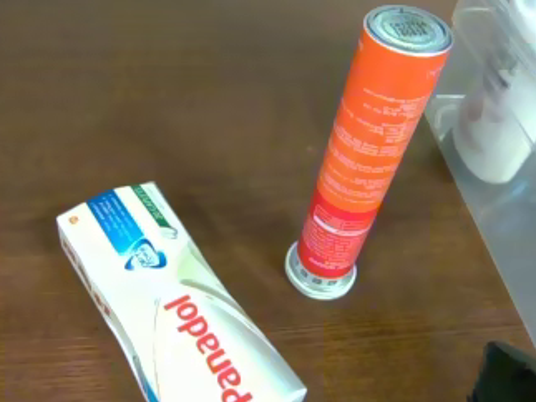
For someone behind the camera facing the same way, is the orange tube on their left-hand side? No
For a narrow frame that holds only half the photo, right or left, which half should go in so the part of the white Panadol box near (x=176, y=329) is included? Left
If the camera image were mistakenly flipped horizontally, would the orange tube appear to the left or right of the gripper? Left
